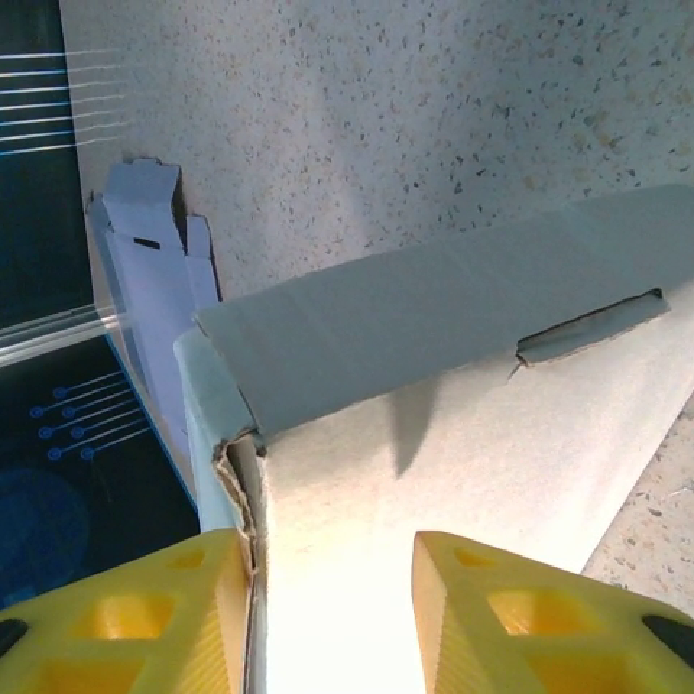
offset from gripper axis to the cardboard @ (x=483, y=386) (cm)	2.6 right, then 2.4 up
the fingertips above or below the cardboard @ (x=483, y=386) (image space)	below
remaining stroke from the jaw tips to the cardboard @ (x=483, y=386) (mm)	16
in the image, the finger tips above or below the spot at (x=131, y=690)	above
